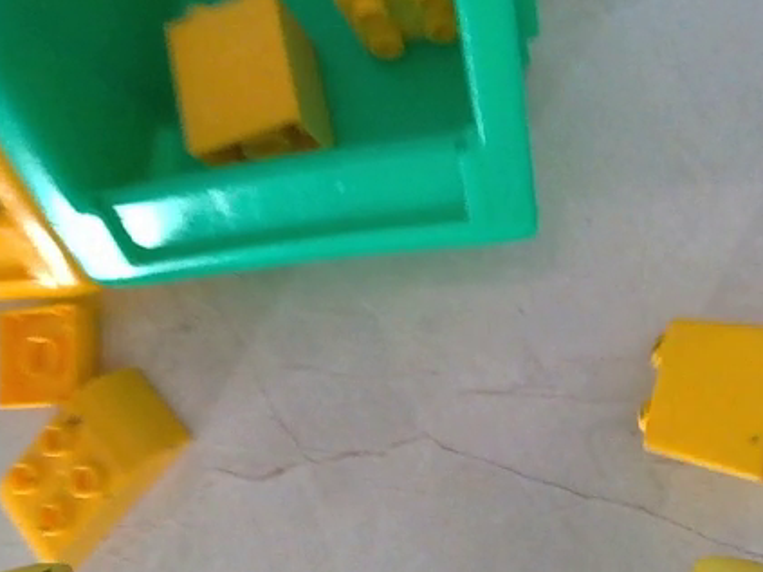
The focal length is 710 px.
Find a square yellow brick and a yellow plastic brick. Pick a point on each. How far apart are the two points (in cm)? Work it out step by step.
Square yellow brick: at (251, 94), depth ~ 18.1 cm
Yellow plastic brick: at (751, 401), depth ~ 14.6 cm
Difference in the image plane ~ 13.3 cm
Depth difference = 18.1 - 14.6 = 3.5 cm
Distance = sqrt(difference in the image plane**2 + depth difference**2) = sqrt(13.3**2 + 3.5**2) = 13.8 cm
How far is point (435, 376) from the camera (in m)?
0.195
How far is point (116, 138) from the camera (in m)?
0.192
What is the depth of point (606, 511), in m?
0.178
